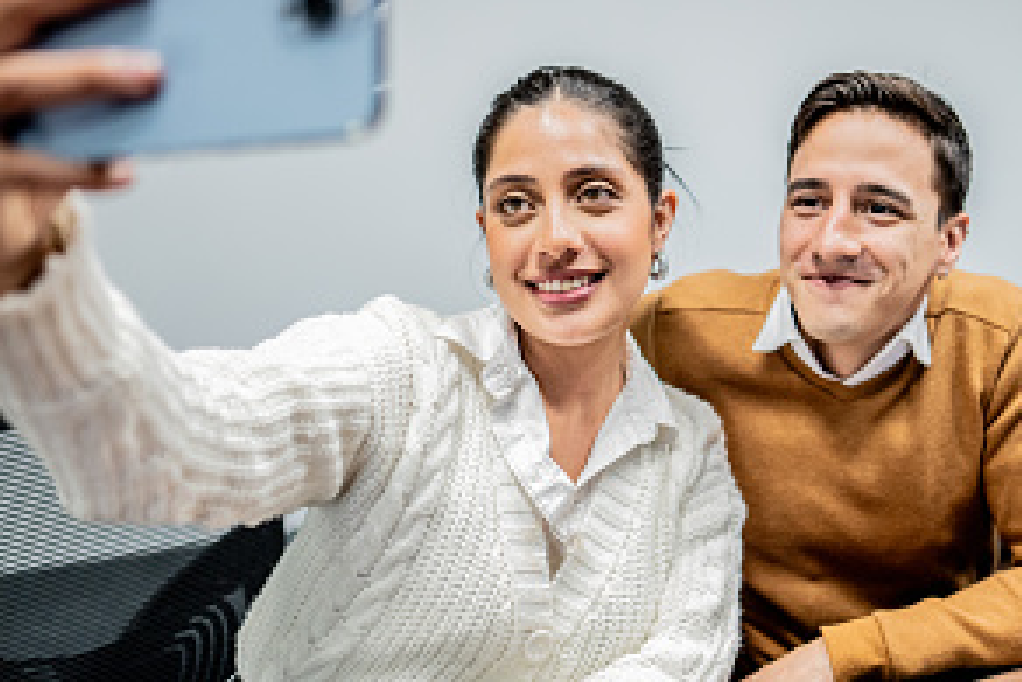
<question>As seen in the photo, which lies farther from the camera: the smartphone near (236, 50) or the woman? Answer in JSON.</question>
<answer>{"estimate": "woman"}</answer>
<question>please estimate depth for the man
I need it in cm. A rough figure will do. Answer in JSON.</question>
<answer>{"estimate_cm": 146}</answer>
